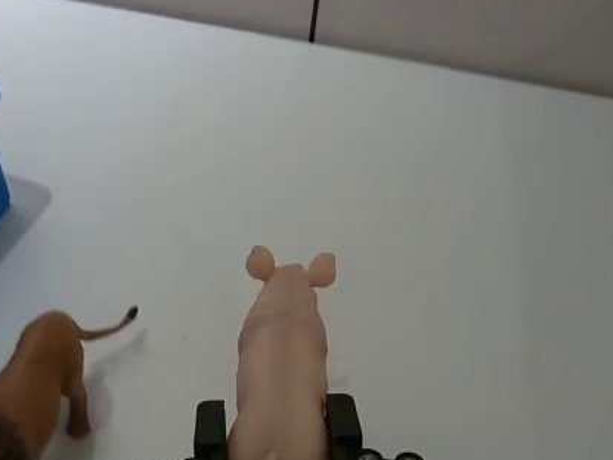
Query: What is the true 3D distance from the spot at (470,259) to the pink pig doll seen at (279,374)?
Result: The distance is about 18.0 centimeters.
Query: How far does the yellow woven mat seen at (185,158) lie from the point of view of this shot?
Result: This photo doesn't show any yellow woven mat.
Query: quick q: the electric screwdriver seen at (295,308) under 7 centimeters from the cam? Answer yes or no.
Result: The camera can't see the electric screwdriver from here.
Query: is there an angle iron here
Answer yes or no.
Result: no
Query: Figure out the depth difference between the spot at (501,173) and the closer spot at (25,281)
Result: 10.9 centimeters behind.
